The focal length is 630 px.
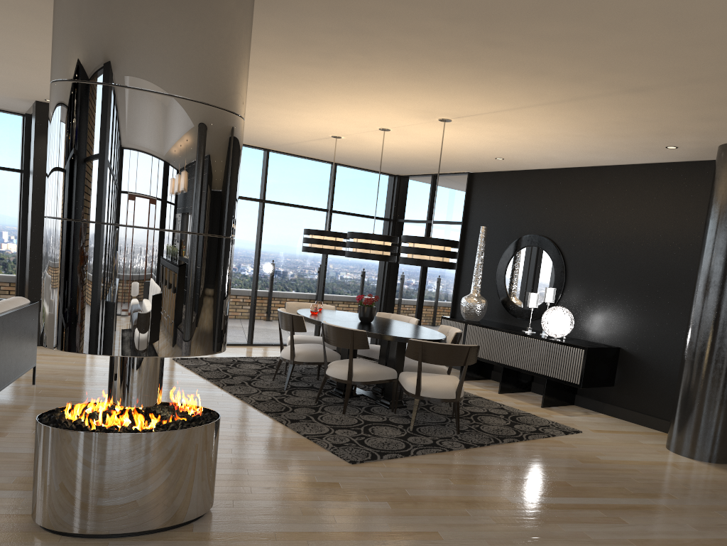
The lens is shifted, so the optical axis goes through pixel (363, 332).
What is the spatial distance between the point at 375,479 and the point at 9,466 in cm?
224

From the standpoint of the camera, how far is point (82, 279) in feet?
9.18

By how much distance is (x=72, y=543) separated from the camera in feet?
9.59

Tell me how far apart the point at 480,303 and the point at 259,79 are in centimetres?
412

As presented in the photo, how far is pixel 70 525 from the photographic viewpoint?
116 inches

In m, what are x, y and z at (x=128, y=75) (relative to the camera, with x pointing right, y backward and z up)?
(-1.02, -2.70, 1.11)

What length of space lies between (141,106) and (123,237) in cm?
57

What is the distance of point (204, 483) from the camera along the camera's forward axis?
10.7ft

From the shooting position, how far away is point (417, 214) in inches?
377

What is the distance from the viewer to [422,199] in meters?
9.50

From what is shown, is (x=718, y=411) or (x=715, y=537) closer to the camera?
(x=715, y=537)

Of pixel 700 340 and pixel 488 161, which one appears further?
pixel 488 161

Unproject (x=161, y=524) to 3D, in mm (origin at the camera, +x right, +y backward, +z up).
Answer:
(-997, -3093, -942)

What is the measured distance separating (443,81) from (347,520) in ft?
9.98

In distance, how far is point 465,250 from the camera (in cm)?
876

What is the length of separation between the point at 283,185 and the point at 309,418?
4.46 m

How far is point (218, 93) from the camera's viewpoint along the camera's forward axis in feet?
9.59

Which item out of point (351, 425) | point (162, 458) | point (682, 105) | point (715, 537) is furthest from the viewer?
point (351, 425)

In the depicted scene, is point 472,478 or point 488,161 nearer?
point 472,478

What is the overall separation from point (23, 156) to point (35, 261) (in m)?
1.73

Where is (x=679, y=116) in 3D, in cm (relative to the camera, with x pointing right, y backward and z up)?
(235, -467, 161)

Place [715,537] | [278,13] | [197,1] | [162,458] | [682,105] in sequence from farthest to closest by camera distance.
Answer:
1. [682,105]
2. [715,537]
3. [278,13]
4. [162,458]
5. [197,1]

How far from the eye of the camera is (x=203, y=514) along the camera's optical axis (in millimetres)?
3296
